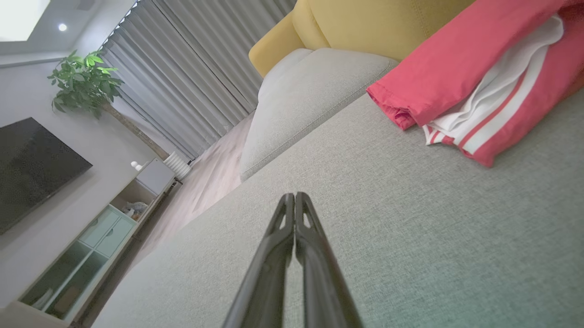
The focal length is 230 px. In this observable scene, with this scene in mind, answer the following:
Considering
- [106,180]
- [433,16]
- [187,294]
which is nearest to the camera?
[187,294]

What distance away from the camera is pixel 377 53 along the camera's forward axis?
2.295 ft

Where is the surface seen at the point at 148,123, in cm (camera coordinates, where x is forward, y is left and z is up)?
(364.9, 235.6, 96.0)

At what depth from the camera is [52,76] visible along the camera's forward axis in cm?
243.0

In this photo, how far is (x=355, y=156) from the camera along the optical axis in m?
0.262

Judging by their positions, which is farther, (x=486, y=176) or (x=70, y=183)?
(x=70, y=183)

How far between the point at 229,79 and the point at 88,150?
202.9cm

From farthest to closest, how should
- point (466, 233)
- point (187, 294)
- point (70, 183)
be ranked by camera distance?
point (70, 183)
point (187, 294)
point (466, 233)

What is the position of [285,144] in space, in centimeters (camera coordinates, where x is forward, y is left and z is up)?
(61.0, 1.9, 10.3)

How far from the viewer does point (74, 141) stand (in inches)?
95.34

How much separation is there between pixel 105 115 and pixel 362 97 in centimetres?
376.8

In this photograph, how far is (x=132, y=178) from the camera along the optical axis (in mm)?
2461

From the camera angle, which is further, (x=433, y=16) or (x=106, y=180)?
(x=106, y=180)

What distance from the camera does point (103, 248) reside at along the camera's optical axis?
5.987ft

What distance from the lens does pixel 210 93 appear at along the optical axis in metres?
3.466

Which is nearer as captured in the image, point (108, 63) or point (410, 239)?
point (410, 239)

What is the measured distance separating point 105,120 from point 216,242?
3624 millimetres

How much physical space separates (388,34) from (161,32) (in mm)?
3604

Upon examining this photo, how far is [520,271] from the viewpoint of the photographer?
0.375 feet

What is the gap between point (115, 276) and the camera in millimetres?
1970

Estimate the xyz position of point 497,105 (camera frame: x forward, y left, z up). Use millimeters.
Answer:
(168, -159, 59)

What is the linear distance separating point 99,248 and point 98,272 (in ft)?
0.644

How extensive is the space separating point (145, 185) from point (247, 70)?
83.46 inches
